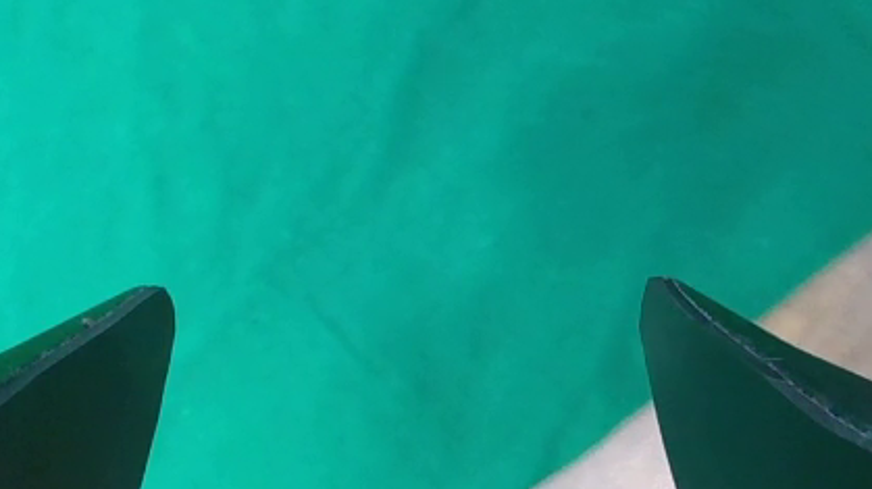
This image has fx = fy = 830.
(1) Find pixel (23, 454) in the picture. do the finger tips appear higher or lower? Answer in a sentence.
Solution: In the picture, the finger tips appear higher than pixel (23, 454).
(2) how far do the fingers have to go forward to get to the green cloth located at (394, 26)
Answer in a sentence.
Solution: Looking down the gripper's axis, the fingertips are behind the green cloth located at (394, 26) by 4.2 in.
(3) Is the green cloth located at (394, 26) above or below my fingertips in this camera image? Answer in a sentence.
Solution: The green cloth located at (394, 26) appears above the fingertips in the camera image.
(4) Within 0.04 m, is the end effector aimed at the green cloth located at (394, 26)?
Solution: Yes
